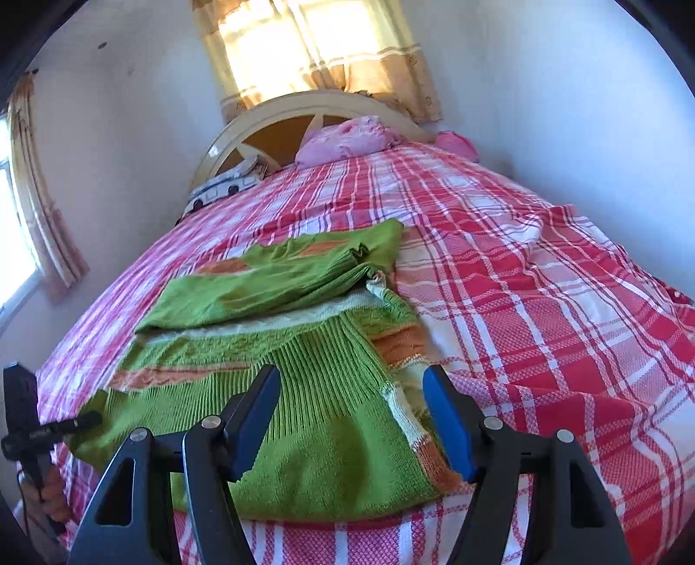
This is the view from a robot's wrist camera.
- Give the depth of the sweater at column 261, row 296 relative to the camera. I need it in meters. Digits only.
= 0.30
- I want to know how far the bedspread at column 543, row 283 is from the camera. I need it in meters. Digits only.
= 0.22
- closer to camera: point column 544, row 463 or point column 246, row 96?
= point column 544, row 463
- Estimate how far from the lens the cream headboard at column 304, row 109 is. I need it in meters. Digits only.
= 1.45
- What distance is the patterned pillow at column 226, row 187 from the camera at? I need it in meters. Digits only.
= 1.46
